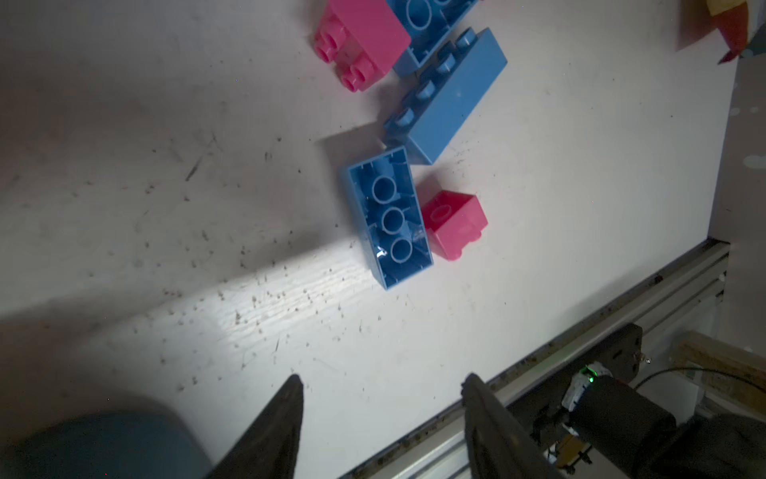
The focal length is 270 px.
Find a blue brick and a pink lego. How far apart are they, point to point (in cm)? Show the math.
Blue brick: pixel (437, 107), depth ≈ 12.4 cm
Pink lego: pixel (456, 222), depth ≈ 14.2 cm
Difference across the image ≈ 5.1 cm
Depth difference = 14.2 - 12.4 = 1.8 cm
Straight-line distance = √(difference across the image² + depth difference²) = √(5.1² + 1.8²) = 5.4 cm
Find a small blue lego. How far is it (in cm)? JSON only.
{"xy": [429, 18], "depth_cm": 12.4}
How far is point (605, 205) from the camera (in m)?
0.242
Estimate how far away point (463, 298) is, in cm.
19.9
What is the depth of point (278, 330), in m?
0.150
